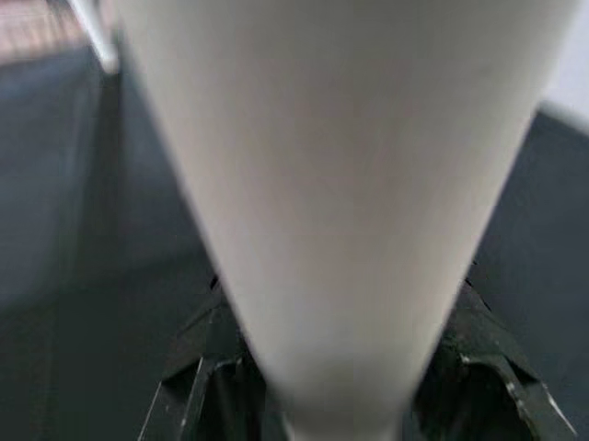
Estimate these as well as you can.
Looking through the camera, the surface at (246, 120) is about 4.9 cm away.
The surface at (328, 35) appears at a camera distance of 4.4 cm.
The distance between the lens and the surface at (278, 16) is 4.2 cm.
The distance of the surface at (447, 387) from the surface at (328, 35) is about 5.9 cm.
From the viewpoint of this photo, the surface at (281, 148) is 4.9 cm away.
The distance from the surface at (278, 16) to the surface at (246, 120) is 1.3 cm.
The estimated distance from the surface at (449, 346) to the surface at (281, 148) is 4.3 cm.
